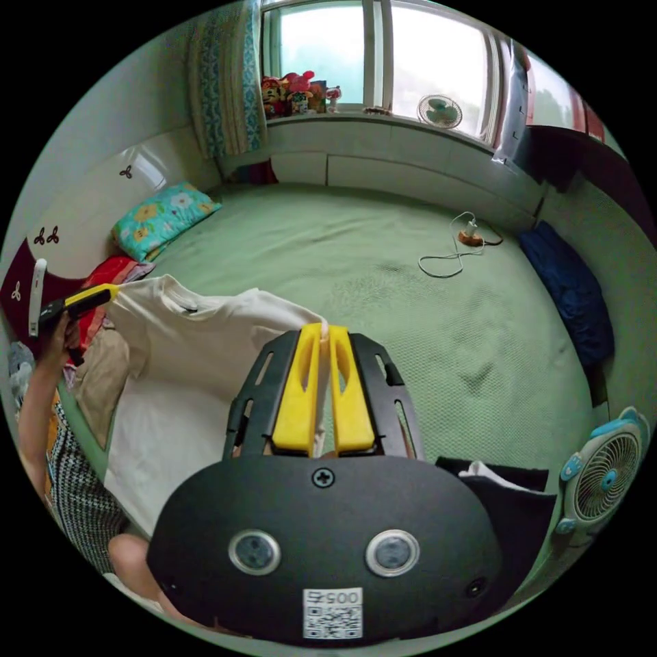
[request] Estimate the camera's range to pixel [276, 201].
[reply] 96.1cm.
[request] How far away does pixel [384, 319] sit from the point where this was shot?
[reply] 46.9cm.
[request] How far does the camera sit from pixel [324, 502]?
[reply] 3.9cm.
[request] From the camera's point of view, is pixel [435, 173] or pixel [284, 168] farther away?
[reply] Pixel [284, 168].
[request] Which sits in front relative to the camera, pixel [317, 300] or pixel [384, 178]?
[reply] Pixel [317, 300].
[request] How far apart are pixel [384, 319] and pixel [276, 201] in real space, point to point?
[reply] 100.2cm.
